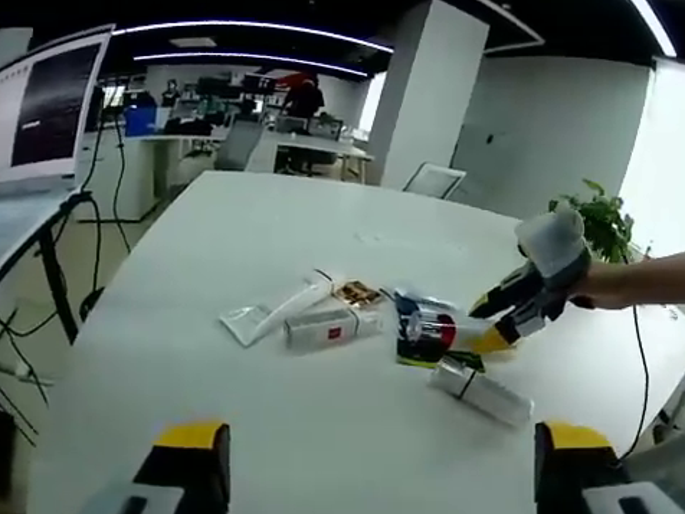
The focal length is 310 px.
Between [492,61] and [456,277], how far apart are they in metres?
4.085

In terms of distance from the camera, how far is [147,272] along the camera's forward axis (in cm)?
40.1

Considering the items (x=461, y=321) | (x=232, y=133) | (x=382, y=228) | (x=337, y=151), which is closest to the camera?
(x=461, y=321)

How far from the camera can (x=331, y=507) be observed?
0.170 m

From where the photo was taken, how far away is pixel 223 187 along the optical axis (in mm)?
856

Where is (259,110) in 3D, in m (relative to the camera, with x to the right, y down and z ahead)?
(-1.465, -2.505, 4.634)

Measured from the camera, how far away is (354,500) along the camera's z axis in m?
0.178

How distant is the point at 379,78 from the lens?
17.982 ft

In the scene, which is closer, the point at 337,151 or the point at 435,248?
the point at 435,248

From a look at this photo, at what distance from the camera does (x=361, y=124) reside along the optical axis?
6.013 metres

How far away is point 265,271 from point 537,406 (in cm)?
43.4

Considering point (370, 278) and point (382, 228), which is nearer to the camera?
point (370, 278)

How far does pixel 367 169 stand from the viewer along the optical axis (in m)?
3.244

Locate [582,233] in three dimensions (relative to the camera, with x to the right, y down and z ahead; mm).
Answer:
(240, -31, 238)

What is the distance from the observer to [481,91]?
10.853 ft

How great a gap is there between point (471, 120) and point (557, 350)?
3.908m

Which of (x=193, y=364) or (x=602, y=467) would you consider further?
(x=193, y=364)

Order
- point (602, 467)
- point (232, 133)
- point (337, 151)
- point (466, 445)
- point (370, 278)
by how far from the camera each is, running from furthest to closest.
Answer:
point (337, 151) > point (232, 133) > point (370, 278) > point (466, 445) > point (602, 467)

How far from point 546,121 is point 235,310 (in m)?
3.362

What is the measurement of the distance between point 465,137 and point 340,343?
13.116 feet

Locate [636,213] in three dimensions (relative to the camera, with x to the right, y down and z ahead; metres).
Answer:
(2.344, -0.451, 1.578)

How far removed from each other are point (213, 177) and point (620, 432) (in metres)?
1.212

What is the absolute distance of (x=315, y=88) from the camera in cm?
395.8
